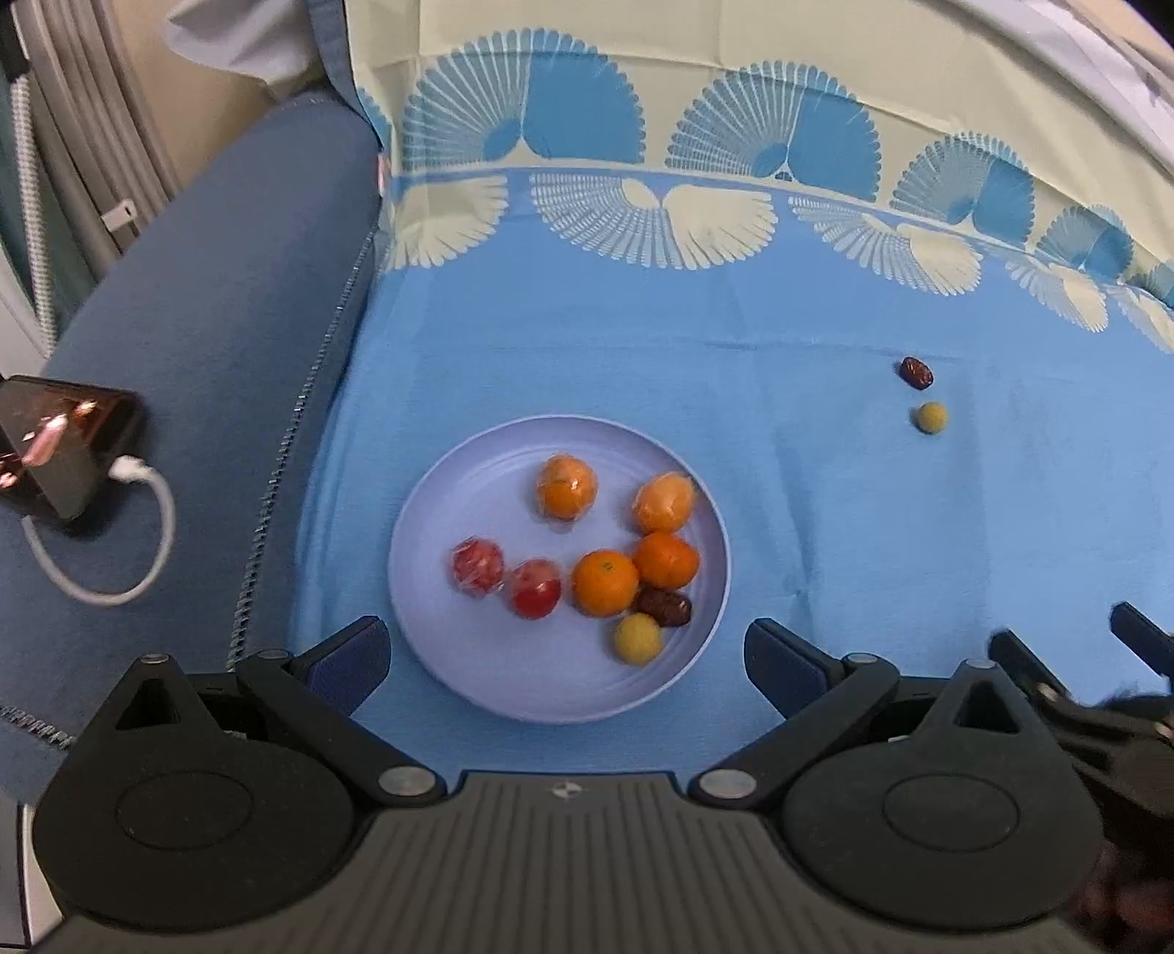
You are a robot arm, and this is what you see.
The estimated width of the small yellow fruit near 636,639 is 2.9 cm.
distance from the lilac plate near 455,507 to the loose yellow fruit near 930,417 is roughly 38.1 cm
Of the small yellow fruit near 636,639 and the loose dark date near 917,373, the camera is closer to the small yellow fruit.
